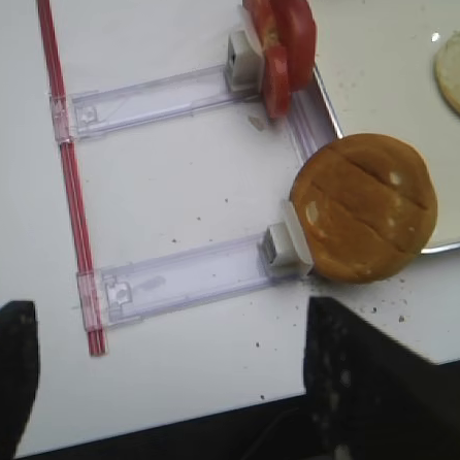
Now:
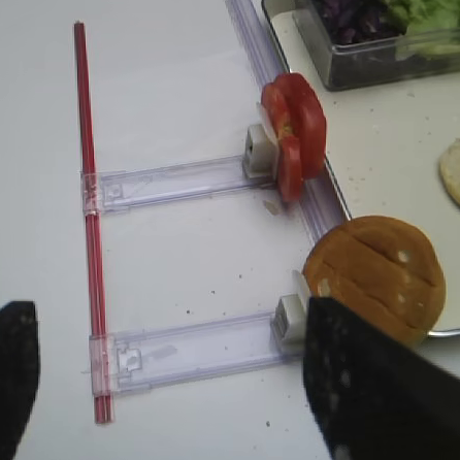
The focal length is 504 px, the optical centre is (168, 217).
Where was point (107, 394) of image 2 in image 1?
[99, 328]
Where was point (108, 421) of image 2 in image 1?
[103, 353]
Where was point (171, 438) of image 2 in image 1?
[165, 366]
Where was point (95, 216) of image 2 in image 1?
[69, 143]
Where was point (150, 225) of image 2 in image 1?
[129, 150]
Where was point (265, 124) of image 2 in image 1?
[248, 31]
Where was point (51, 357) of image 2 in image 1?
[39, 295]
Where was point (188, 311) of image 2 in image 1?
[174, 240]
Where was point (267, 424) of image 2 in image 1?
[257, 345]
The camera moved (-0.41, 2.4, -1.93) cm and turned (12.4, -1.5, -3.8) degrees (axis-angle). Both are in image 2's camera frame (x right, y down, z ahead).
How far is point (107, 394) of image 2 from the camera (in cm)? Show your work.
Match in image 1: (99, 328)
Lens distortion: small
Corrected for the turn = (99, 328) rotated by (-12.4, 1.5, 3.8) degrees = (96, 444)
Shift in y = 444 - 394 = 50 px
Pixels from centre = 444 - 217 = 227 px
Depth = (focal length · move down - pixels from centre · move ahead) / shift = (504 · 2.4 - 227 · (-1.93)) / 50 = (1209.6 - (-438.11)) / 50 = 1647.71 / 50 = 33.0 cm
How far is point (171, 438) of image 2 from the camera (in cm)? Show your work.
Match in image 1: (165, 366)
Lens distortion: small
Corrected for the turn = (165, 366) rotated by (-12.4, 1.5, 3.8) degrees = (164, 495)
Shift in y = 495 - 438 = 57 px
Pixels from centre = 495 - 217 = 278 px
Depth = (focal length · move down - pixels from centre · move ahead) / shift = (504 · 2.4 - 278 · (-1.93)) / 57 = (1209.6 - (-536.54)) / 57 = 1746.14 / 57 = 30.6 cm
